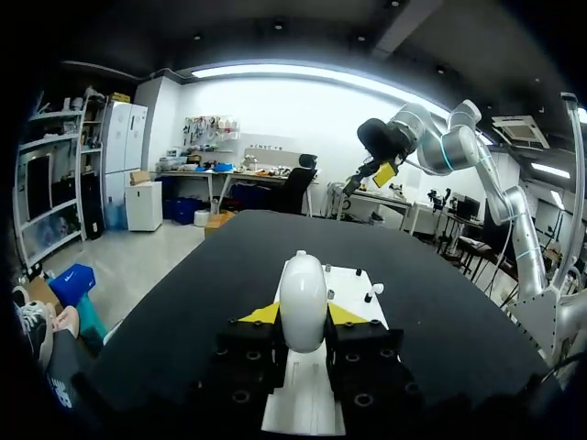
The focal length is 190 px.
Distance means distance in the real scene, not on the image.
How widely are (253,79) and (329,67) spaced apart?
4.408 ft

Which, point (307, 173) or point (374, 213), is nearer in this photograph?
point (307, 173)

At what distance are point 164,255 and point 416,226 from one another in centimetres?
387.5

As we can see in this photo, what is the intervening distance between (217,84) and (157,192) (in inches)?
87.20

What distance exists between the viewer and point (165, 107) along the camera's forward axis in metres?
2.228

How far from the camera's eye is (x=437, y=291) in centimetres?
33.4

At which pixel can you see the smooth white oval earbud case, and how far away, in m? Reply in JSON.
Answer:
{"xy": [303, 291], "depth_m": 0.100}

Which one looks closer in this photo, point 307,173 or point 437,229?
point 307,173

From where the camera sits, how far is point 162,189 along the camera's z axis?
91.23 inches

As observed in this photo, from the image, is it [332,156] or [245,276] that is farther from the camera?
[332,156]

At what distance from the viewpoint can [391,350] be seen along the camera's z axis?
70 millimetres

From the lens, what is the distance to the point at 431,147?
1.272 ft

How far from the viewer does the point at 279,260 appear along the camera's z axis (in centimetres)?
38.0

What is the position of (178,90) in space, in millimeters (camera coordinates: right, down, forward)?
(-2487, -2721, 2355)

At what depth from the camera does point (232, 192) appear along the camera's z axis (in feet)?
8.449

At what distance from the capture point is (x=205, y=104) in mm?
2568

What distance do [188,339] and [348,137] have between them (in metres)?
3.193

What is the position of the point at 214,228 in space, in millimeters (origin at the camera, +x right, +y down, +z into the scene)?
(-1025, -24, 1968)
